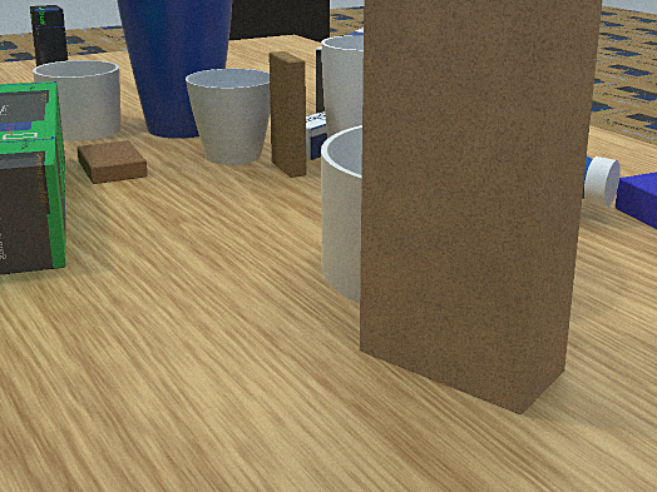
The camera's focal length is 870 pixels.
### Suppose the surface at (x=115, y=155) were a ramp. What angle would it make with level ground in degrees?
0

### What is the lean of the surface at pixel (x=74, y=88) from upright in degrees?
2

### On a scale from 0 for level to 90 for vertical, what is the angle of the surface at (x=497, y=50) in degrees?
90

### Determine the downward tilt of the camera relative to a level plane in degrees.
24

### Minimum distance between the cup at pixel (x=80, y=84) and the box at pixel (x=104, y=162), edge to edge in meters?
0.054

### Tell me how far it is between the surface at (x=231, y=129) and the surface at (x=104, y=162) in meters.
0.090

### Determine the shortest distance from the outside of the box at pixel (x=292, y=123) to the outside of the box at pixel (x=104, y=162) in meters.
0.091

